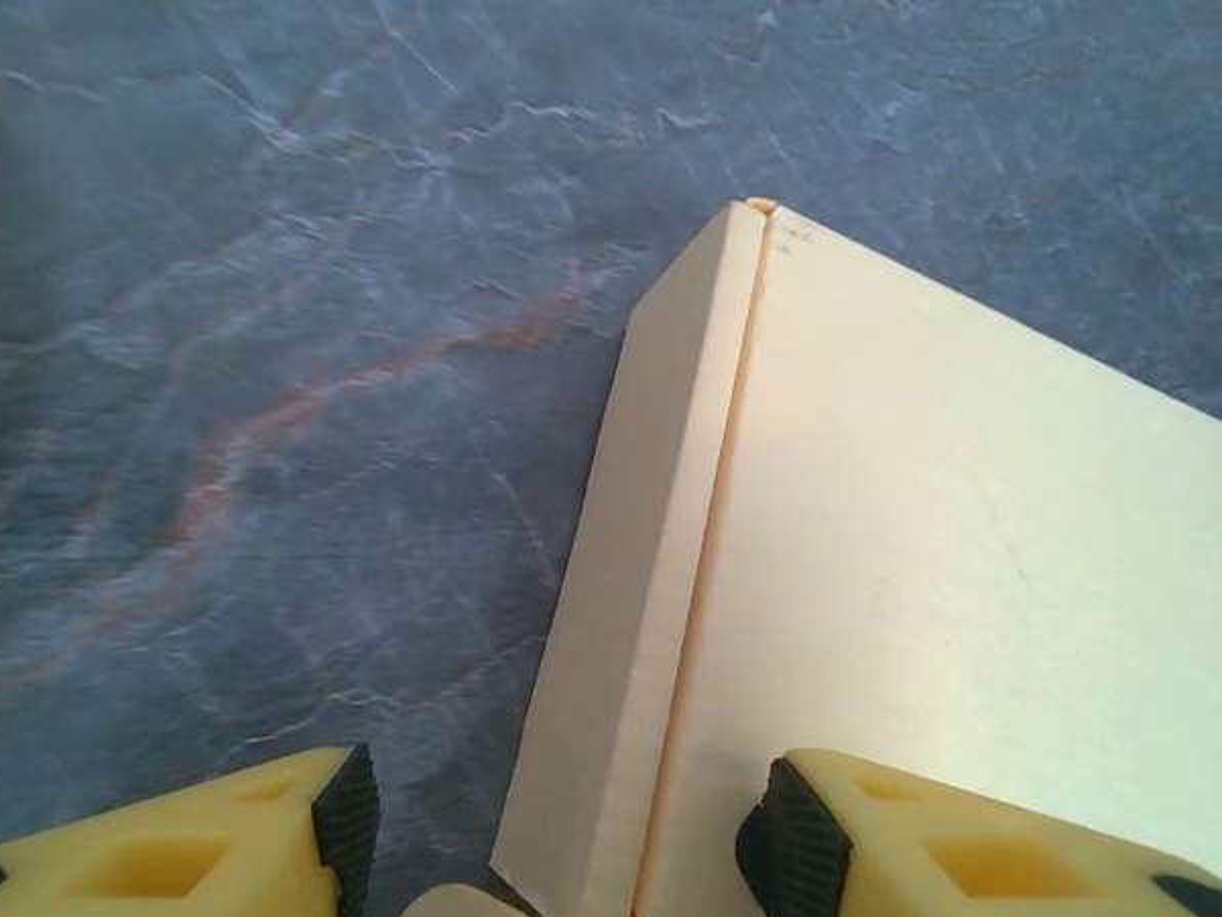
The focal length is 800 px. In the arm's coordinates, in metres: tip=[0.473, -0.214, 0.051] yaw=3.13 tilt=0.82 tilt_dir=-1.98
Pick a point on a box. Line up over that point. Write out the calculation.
Box: at (938, 529)
Spot straight below the gripper: (561, 784)
Error right in the picture ≈ 0.056 m
Error up in the picture ≈ 0.034 m
Picture right, in the arm's axes = (cos(yaw), sin(yaw)) = (cos(3.13), sin(3.13)) = (-1.000, 0.012)
Picture up, in the arm's axes = (-sin(yaw), cos(yaw)) = (-0.012, -1.000)
Move = error right × picture right + error up × picture up = 0.056 × (-1.000, 0.012) + 0.034 × (-0.012, -1.000) = (-0.056, -0.033) m
New position = tip + move = (0.473, -0.214) + (-0.056, -0.033) = (0.417, -0.247) m
Distance to move = √((-0.056)² + (-0.033)²) = 0.065 m
Lined up before the move (within 0.02 m)? 0.065 ≥ 0.02, so no
